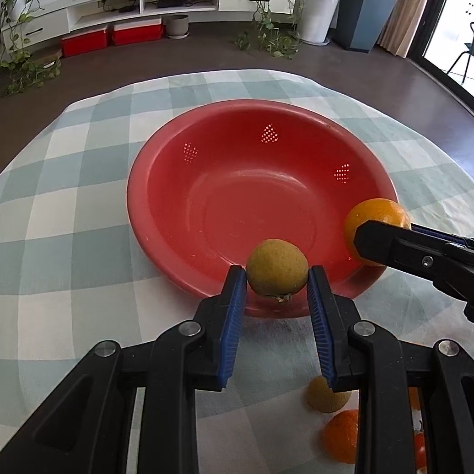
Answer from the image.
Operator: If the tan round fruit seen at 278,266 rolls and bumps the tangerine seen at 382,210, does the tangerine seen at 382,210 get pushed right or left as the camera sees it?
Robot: right
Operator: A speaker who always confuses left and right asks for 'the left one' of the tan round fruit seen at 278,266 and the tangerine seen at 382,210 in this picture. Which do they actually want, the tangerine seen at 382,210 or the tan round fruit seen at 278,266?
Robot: the tangerine
